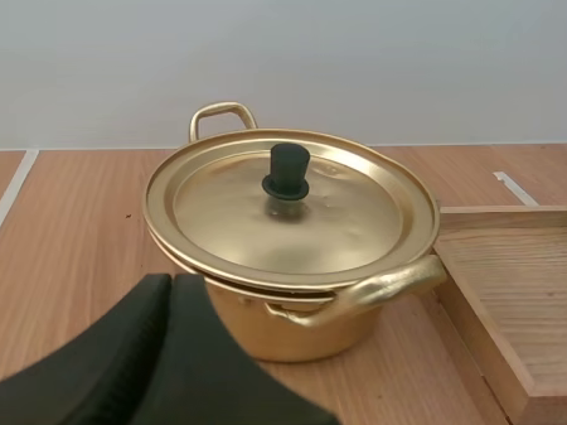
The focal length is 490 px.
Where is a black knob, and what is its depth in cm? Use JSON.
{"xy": [284, 183], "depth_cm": 27.6}
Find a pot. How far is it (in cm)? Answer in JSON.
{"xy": [306, 230], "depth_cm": 25.7}
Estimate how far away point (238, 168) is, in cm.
31.9
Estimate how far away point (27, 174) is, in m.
0.444
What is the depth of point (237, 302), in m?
0.235
